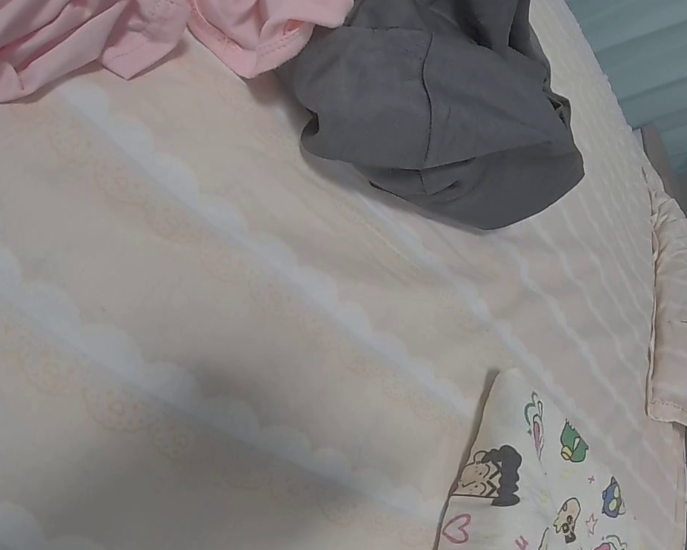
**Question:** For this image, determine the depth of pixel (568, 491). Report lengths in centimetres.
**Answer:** It's 25.6 cm away.

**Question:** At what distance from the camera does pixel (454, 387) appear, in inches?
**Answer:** Maybe 9.7 in.

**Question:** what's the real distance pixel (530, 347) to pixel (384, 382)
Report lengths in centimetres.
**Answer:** About 17.1 cm apart.

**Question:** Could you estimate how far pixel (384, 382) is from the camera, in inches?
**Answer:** Roughly 8.5 in from the viewpoint.

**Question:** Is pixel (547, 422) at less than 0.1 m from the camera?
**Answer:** No.

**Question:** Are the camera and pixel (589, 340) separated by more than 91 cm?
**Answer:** No.

